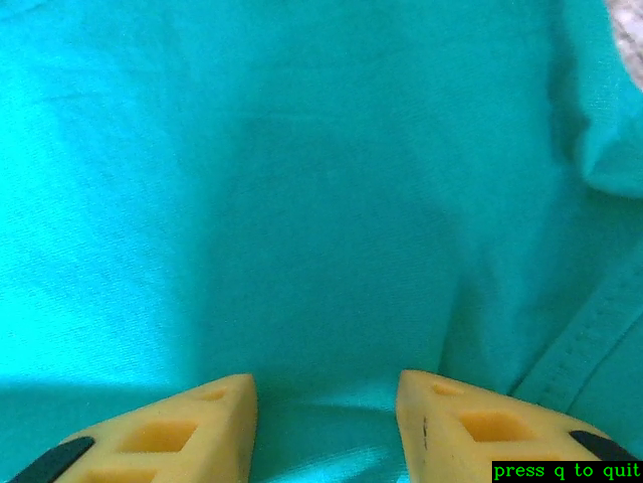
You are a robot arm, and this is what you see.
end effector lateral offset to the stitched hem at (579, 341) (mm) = 57 right
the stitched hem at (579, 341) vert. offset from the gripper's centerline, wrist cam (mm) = 13 up
